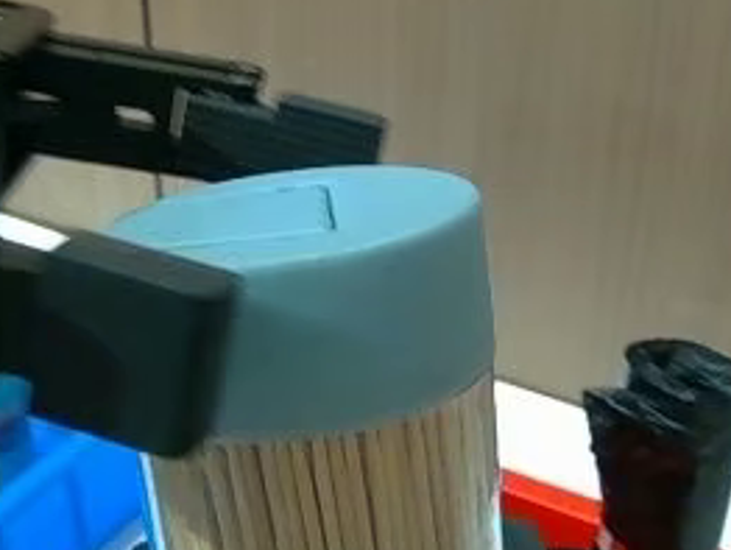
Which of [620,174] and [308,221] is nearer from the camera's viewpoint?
[308,221]

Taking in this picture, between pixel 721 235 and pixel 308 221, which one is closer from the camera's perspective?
pixel 308 221

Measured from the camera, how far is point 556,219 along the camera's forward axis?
60.8 centimetres

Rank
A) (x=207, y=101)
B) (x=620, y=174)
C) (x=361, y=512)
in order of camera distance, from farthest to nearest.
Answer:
(x=620, y=174), (x=207, y=101), (x=361, y=512)

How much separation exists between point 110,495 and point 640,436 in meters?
0.268

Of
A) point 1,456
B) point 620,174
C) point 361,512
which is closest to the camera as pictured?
point 361,512

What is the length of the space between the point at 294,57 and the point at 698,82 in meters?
0.238

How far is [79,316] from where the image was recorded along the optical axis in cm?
10.0

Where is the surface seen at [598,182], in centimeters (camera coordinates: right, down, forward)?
(12.3, -4.9, 58.6)

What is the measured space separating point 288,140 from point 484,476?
0.279 ft

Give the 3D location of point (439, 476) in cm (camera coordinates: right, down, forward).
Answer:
(0.8, 2.1, 11.9)

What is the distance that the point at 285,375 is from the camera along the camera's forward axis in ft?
0.358

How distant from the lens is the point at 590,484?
0.595m

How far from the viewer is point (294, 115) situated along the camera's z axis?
193mm

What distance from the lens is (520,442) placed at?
2.053ft

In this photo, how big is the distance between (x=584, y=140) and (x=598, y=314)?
0.102 meters

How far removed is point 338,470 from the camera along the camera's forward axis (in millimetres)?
113

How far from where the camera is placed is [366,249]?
109 millimetres

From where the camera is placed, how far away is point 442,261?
0.114 m

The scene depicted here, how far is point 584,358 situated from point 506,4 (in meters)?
0.207

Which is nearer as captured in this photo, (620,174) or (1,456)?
(1,456)

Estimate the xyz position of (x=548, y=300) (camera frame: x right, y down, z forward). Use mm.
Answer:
(103, 14, 633)

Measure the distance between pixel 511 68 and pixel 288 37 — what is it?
0.143m
